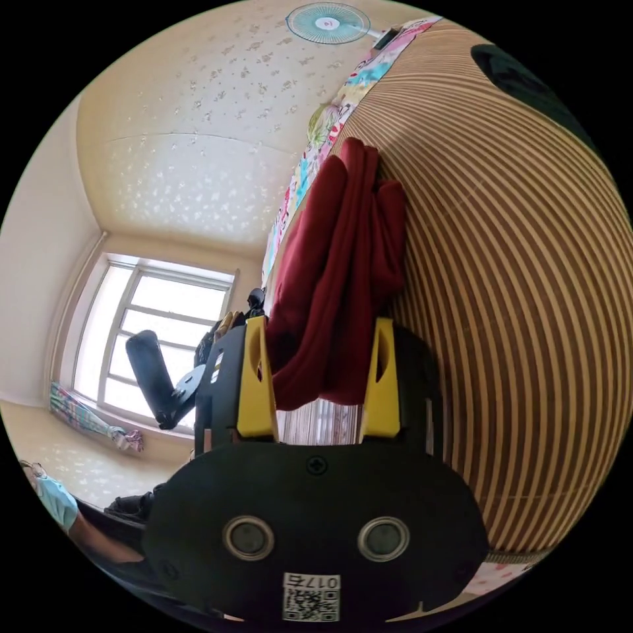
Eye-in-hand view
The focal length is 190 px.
* **the spot at pixel column 281, row 193 depth value (m):** 1.69
* **Distance (the spot at pixel column 281, row 193, the spot at pixel column 275, row 182) (m):** 0.14
* **distance camera to the spot at pixel column 196, row 266 (m):** 2.19
* **the spot at pixel column 192, row 180 camera range (m):** 1.37
